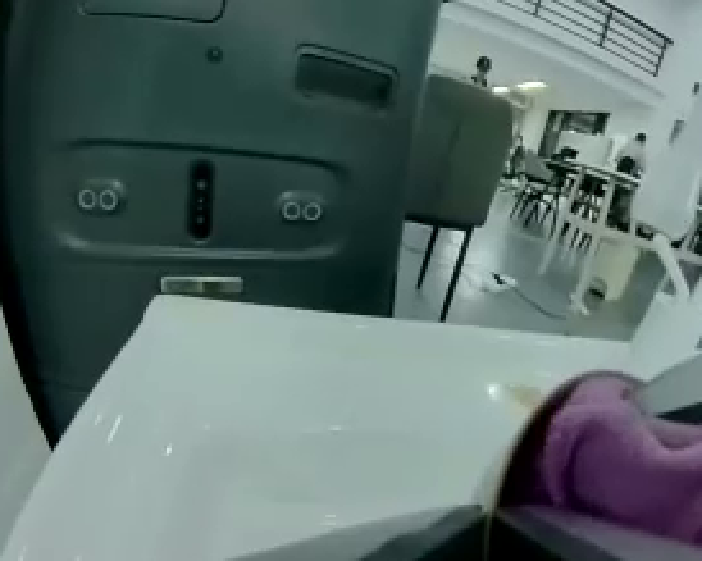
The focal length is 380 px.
Could you check if the spot at pixel (652, 470) is closer to the camera than 27 mm? Yes or no?
=> no
between the cloth at (639, 462) and the spot at pixel (385, 503) which is further from camera
=> My answer is the spot at pixel (385, 503).
Report the depth value at the spot at pixel (308, 260).
=> I'd say 509 mm.
